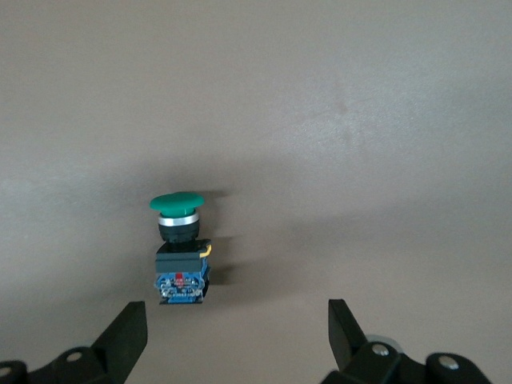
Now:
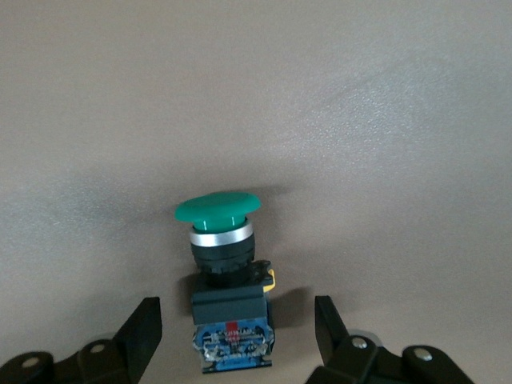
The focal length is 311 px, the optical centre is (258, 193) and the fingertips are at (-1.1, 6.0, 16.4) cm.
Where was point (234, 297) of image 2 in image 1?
[182, 258]
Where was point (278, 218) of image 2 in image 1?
[219, 212]
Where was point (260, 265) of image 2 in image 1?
[203, 241]
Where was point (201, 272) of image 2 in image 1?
[163, 241]
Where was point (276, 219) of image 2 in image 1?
[217, 212]
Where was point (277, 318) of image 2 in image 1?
[214, 277]
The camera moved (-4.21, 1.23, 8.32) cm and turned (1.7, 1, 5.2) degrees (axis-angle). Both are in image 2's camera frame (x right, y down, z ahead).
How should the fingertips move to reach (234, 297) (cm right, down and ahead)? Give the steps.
In image 1: (182, 258)
Lens distortion: small
Corrected for the turn = (182, 258) rotated by (-1.7, -1, -5.2) degrees = (182, 275)
Parallax in x = 182 - 234 = -52 px
Pixels from centre = 182 - 258 = -76 px
Depth = (focal length · move right - pixels from centre · move ahead) / parallax = (311 · (-4.21) - (-76) · 8.32) / (-52) = (-1309.31 - (-632.32)) / (-52) = -676.99 / (-52) = 13.0 cm
Right of the camera = (x - centre x) · depth / focal length = (234 - 258) · 13.0 / 311 = -1.0 cm
Down from the camera = (y - centre y) · depth / focal length = (297 - 193) · 13.0 / 311 = 4.3 cm
Offset = (right, down, depth) - fingertips = (-1.0, 4.3, 13.0) - (-1.1, 6.0, 16.4) = (0.1, -1.7, -3.4) cm
Would the fingertips close on that exact spot? no
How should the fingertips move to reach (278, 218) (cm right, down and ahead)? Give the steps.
In image 1: (219, 212)
Lens distortion: small
Corrected for the turn = (219, 212) rotated by (-1.7, -1, -5.2) degrees = (216, 225)
Parallax in x = 216 - 278 = -62 px
Pixels from centre = 216 - 258 = -42 px
Depth = (focal length · move right - pixels from centre · move ahead) / parallax = (311 · (-4.21) - (-42) · 8.32) / (-62) = (-1309.31 - (-349.44)) / (-62) = -959.87 / (-62) = 15.5 cm
Right of the camera = (x - centre x) · depth / focal length = (278 - 258) · 15.5 / 311 = 1.0 cm
Down from the camera = (y - centre y) · depth / focal length = (218 - 193) · 15.5 / 311 = 1.2 cm
Offset = (right, down, depth) - fingertips = (1.0, 1.2, 15.5) - (-1.1, 6.0, 16.4) = (2.1, -4.8, -0.9) cm
Would the fingertips close on that exact spot? no
